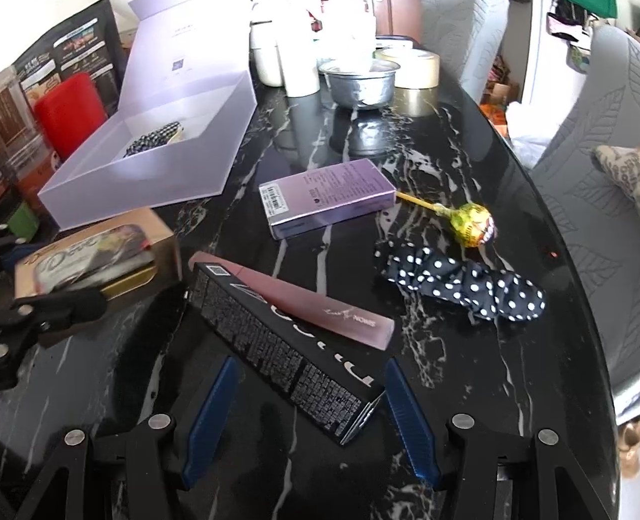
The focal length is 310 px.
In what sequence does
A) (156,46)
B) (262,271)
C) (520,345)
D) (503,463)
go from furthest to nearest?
(156,46) → (262,271) → (520,345) → (503,463)

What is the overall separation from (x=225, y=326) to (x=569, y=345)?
195mm

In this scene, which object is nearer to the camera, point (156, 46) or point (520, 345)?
point (520, 345)

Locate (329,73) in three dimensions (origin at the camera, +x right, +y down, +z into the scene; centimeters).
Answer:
(1.2, -21.1, 30.2)

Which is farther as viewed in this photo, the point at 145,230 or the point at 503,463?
the point at 145,230

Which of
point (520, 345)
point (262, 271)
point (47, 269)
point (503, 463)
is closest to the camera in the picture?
point (503, 463)

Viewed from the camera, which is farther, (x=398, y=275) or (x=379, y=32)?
(x=379, y=32)

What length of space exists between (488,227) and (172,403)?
0.679 feet

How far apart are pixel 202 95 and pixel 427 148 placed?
31.7 cm

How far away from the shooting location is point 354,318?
0.14 m

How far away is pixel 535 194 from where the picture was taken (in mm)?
217

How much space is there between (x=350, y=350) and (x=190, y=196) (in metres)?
0.20

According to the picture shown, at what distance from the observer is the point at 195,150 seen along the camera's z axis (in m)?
0.22

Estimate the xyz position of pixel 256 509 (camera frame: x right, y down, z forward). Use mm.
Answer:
(-27, 109, 100)

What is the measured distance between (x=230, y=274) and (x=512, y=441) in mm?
148

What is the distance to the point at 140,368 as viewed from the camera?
0.499 feet

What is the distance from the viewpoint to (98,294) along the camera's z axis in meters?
0.13

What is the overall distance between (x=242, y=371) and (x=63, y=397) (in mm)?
138

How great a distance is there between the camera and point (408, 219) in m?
0.21

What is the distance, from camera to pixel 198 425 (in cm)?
7.1

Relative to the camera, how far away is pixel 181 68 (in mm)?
359

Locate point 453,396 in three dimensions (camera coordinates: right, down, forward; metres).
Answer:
(0.064, 0.064, 0.127)

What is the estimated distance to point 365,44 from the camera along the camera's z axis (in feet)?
1.28
